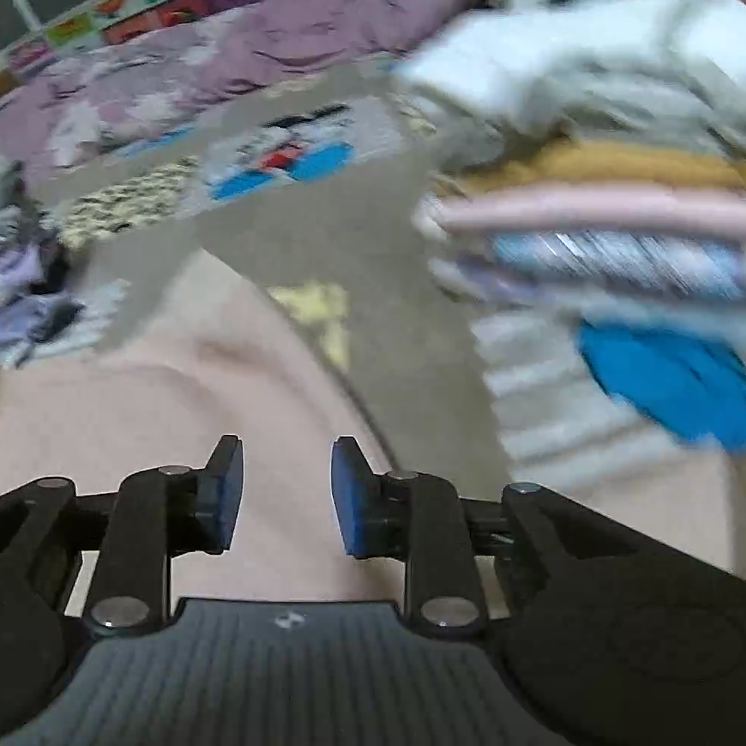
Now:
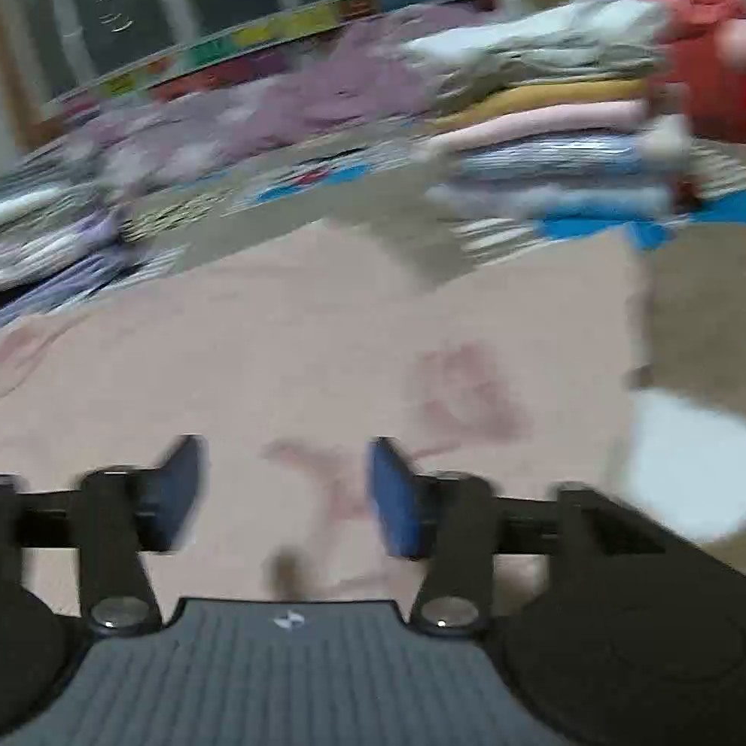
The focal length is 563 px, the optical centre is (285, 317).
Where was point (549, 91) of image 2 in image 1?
[624, 161]
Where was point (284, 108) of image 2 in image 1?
[253, 46]
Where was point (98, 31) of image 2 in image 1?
out of view
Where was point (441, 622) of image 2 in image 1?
on the gripper
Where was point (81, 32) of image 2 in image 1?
out of view
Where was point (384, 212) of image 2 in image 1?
[371, 268]
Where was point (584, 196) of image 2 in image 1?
[659, 314]
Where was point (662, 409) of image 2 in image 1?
out of view
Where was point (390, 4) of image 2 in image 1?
out of view
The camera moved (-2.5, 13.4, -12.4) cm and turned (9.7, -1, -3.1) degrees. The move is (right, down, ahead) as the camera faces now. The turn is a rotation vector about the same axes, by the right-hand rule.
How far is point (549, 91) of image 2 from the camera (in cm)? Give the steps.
Match in image 1: (624, 161)
Lens distortion: too large to triangulate
Depth: about 33.7 cm
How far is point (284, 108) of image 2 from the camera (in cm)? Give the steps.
Match in image 1: (253, 46)
Lens distortion: too large to triangulate
Depth: about 146.7 cm
